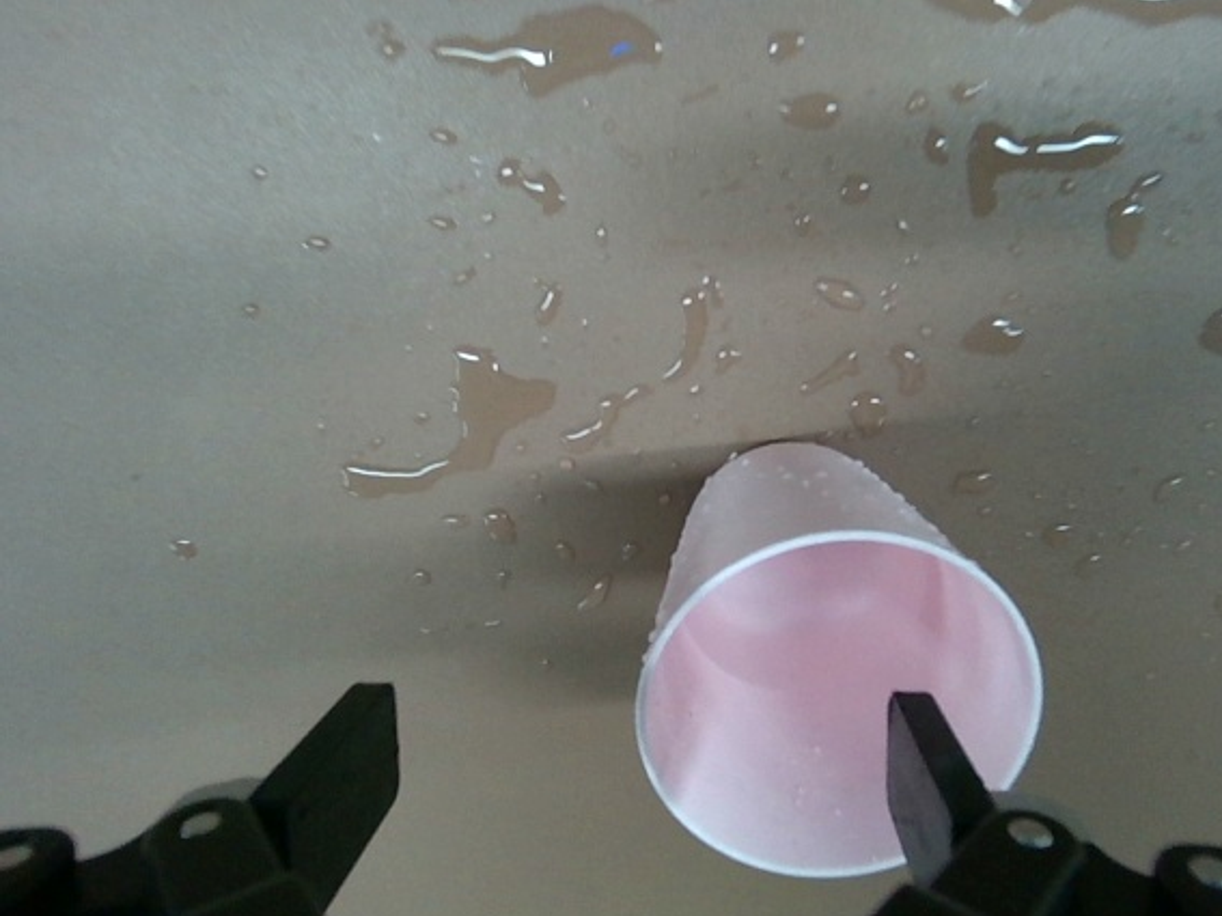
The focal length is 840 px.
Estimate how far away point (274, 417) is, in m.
0.227
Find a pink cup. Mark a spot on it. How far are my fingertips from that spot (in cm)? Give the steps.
Where the fingertips would meet: at (644, 736), depth ~ 16.4 cm
Pink cup: at (835, 675), depth ~ 21.6 cm
Ahead = object depth - fingertip depth = 21.6 - 16.4 = 5.2 cm
Right of the fingertips ~ 4.6 cm
Down from the fingertips ~ 0.4 cm
Straight-line distance = sqrt(ahead**2 + right**2 + down**2) = sqrt(5.2**2 + 4.6**2 + 0.4**2) = 7.0 cm
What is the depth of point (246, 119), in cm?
20.4
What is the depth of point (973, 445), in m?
0.232
